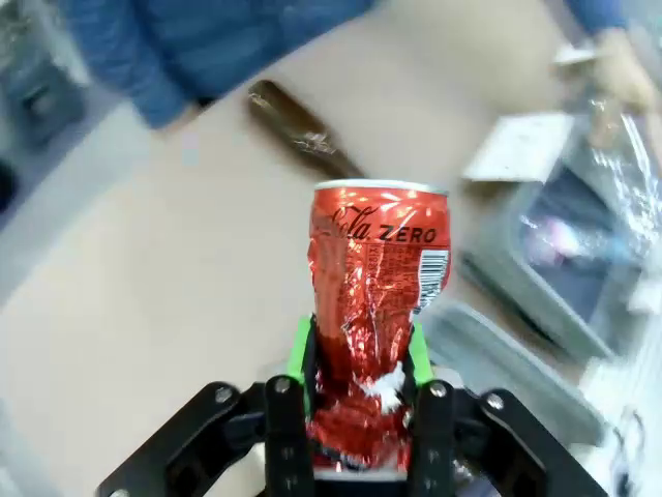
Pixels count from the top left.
- nearer to lens (point (559, 132) / point (28, 183)): point (559, 132)
- point (257, 151) range from camera (centimeters): 43
- dist point (291, 339) to point (559, 132) (centimeters): 37
- point (379, 58) depth from viewpoint (centimeters): 49
- farther from lens, point (248, 74) or point (477, 376): point (248, 74)
- camera-to-point (291, 339) distance (centimeters): 36
- distance between point (379, 58) and point (248, 74) (centimeters): 21
